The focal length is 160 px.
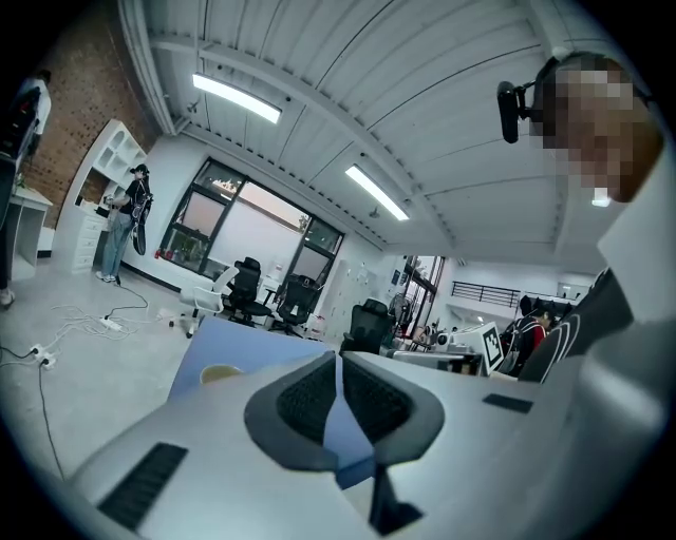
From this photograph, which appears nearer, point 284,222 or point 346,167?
point 346,167

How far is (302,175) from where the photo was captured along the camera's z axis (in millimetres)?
2738

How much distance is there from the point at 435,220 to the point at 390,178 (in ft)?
3.261

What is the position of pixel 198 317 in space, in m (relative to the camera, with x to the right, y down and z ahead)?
(-1.706, 0.582, 1.562)

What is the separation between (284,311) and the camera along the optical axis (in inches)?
95.42

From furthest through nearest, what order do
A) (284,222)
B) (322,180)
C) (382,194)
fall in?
(284,222) → (322,180) → (382,194)

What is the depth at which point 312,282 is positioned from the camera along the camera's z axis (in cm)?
249.0

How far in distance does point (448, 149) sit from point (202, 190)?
3902mm

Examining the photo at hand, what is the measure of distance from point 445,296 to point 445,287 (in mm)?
289

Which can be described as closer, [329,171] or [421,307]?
[329,171]

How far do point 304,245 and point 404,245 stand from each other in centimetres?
239.1

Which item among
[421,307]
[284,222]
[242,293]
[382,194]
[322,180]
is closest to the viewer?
[382,194]

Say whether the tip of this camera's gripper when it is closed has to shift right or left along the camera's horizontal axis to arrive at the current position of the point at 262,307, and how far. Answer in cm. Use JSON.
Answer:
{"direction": "left", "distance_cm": 112.5}

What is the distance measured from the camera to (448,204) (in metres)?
1.976

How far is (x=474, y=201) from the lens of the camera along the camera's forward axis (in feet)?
5.464

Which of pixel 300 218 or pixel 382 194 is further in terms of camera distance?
pixel 300 218

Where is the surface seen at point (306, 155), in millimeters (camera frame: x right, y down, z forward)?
(-467, -1834, 2180)

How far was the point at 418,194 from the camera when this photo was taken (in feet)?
6.415

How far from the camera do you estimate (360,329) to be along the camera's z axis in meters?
1.805

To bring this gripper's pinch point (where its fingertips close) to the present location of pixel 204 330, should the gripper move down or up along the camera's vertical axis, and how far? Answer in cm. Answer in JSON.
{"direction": "down", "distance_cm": 17.3}

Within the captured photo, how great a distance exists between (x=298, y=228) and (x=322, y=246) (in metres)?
0.712

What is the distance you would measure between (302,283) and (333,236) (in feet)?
6.093

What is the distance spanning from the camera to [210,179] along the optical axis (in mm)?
2369

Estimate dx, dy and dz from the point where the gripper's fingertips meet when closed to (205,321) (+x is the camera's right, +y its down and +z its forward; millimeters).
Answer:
(-563, 160, 438)

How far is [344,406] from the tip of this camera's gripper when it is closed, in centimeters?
47.5

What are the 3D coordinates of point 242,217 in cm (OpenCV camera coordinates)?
(-186.0, -105.9, 280.9)

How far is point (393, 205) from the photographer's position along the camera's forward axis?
6.790 feet
